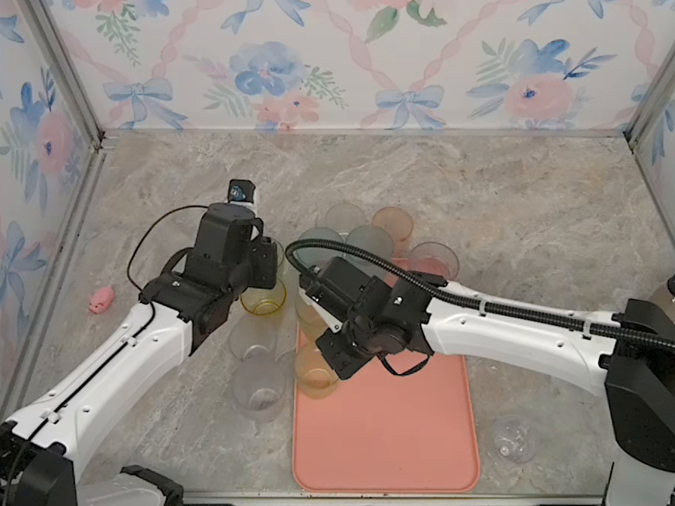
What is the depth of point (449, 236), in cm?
108.4
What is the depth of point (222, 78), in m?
1.18
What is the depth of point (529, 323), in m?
0.52
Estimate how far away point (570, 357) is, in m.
0.49
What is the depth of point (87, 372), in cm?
49.1
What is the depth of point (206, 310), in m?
0.60
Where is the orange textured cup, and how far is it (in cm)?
(393, 220), 103.7 cm
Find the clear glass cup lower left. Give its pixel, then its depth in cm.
(259, 385), 88.6 cm
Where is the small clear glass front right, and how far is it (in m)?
(515, 441), 0.822 m
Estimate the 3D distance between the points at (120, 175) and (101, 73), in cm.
21.2
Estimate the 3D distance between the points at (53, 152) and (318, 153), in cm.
53.3
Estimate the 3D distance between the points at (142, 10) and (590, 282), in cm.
95.9
